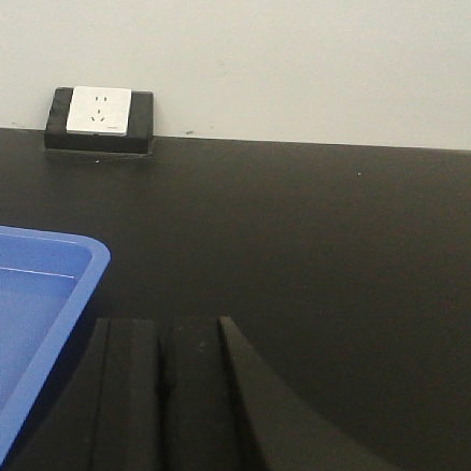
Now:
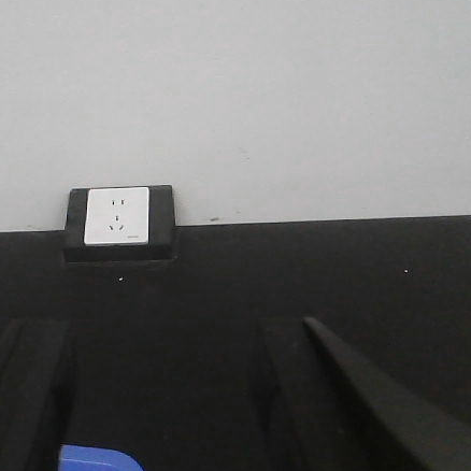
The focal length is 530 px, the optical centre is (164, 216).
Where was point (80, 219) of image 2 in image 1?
[63, 111]
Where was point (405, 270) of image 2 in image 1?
[358, 173]
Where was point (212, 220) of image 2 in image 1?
[187, 134]
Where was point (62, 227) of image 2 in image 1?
[45, 127]
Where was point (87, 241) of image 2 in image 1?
[69, 128]
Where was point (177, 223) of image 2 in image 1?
[155, 131]
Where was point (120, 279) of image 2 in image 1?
[96, 162]
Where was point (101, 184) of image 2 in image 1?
[86, 84]
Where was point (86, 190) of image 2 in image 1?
[71, 88]
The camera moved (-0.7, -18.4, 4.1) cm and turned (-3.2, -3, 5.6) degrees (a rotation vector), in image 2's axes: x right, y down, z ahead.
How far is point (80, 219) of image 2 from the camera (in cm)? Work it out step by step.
Same point in image 1: (63, 111)
Lens distortion: small
Corrected for the turn = (63, 111) rotated by (3.2, 3, -5.6) degrees = (79, 90)
Shift in y = 90 − 219 = -129 px
Pixels from centre = 90 − 216 = -126 px
Depth = (focal length × move down − pixels from centre × move ahead) ÷ shift = (530 × (-18.4) − (-126) × 4.1) ÷ (-129) = (-9752 − (-516.6)) ÷ (-129) = -9235.4 ÷ (-129) = 71.6 cm
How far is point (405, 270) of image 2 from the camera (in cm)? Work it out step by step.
Same point in image 1: (358, 173)
Lens distortion: small
Corrected for the turn = (358, 173) rotated by (3.2, 3, -5.6) degrees = (385, 121)
Shift in y = 121 − 270 = -149 px
Pixels from centre = 121 − 216 = -95 px
Depth = (focal length × move down − pixels from centre × move ahead) ÷ shift = (530 × (-18.4) − (-95) × 4.1) ÷ (-149) = (-9752 − (-389.5)) ÷ (-149) = -9362.5 ÷ (-149) = 62.8 cm
